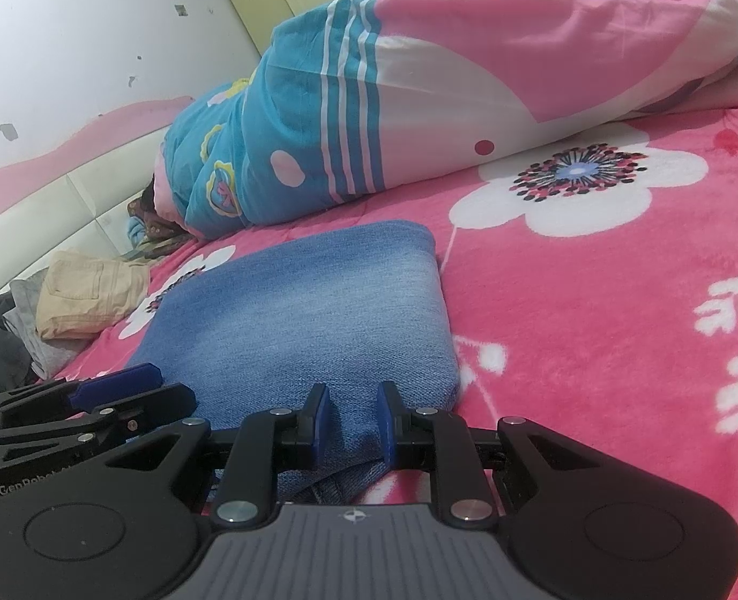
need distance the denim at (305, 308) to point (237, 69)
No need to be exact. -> Approx. 2217 millimeters
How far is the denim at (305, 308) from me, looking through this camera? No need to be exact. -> Approx. 222 millimeters
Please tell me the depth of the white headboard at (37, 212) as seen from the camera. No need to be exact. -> Approx. 878 millimeters
